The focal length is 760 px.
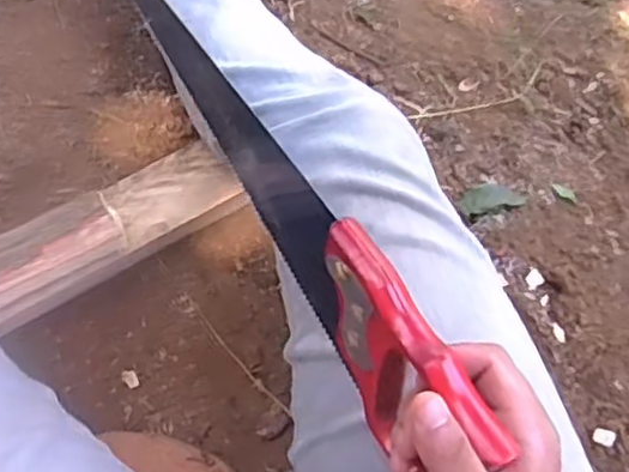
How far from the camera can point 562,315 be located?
2.208 feet

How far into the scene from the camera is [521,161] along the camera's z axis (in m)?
0.77

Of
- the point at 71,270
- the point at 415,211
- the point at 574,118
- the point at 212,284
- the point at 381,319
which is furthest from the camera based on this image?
the point at 574,118

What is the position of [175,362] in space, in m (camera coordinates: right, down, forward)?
(-0.111, 0.099, 0.607)

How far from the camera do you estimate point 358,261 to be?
0.39 m

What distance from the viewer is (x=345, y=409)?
46.0cm

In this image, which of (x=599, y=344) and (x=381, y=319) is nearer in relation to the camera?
(x=381, y=319)

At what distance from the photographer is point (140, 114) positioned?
703 millimetres

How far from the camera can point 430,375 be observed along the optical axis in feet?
1.22

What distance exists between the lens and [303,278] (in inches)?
18.60

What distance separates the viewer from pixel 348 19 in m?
0.85

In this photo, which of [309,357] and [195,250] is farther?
[195,250]

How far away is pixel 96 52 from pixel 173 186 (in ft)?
0.68

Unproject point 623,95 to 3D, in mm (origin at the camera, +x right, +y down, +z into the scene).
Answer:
(342, -159, 869)

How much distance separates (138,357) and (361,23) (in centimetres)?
46.6

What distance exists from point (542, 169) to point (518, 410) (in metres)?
0.44

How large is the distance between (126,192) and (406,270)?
0.26 meters

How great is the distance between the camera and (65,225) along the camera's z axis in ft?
1.83

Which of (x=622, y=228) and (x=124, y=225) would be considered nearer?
(x=124, y=225)

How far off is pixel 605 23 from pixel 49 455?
90.1 centimetres

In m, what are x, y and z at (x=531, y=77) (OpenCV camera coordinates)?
(0.235, -0.174, 0.839)

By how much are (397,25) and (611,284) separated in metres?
0.36

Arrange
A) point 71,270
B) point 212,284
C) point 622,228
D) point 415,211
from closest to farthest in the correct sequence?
point 415,211, point 71,270, point 212,284, point 622,228
